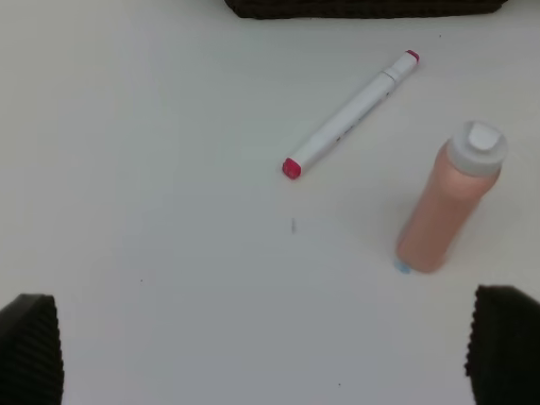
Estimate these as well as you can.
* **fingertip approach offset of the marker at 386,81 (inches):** 14
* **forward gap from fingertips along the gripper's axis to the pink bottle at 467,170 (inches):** 7
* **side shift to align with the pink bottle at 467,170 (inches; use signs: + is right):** 4
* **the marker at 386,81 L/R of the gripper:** right
